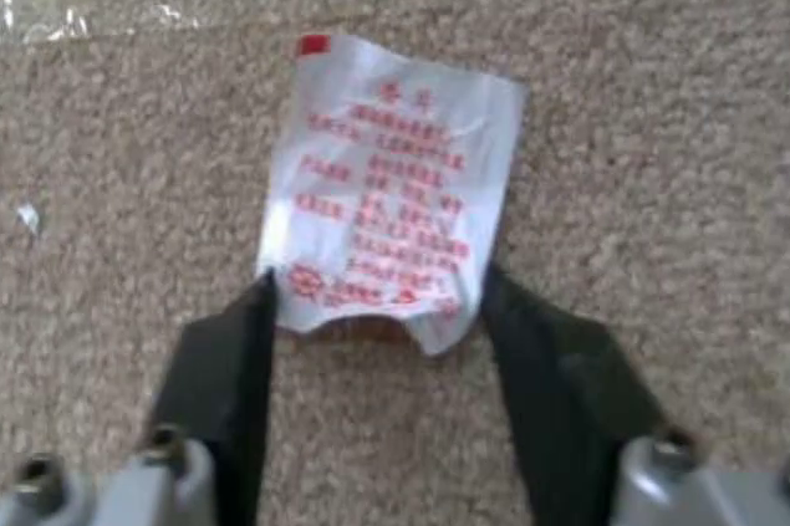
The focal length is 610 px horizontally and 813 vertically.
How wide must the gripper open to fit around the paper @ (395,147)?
0.049 m
